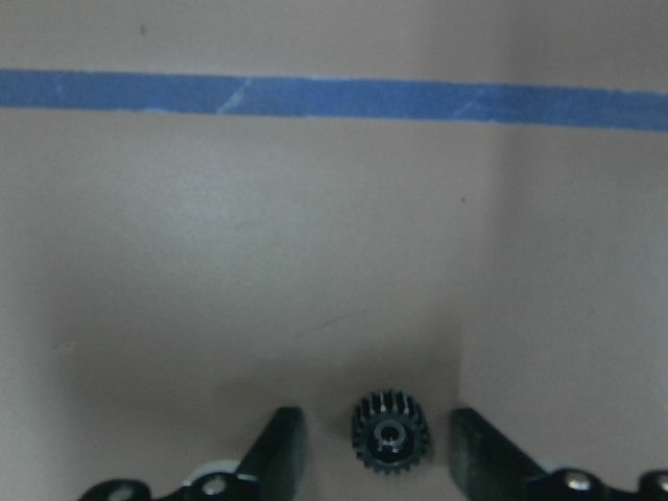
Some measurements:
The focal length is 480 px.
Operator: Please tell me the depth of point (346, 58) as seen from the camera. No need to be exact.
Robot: About 5in.
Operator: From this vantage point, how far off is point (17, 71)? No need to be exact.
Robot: About 5in.
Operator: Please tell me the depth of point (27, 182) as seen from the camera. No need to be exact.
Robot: About 5in.
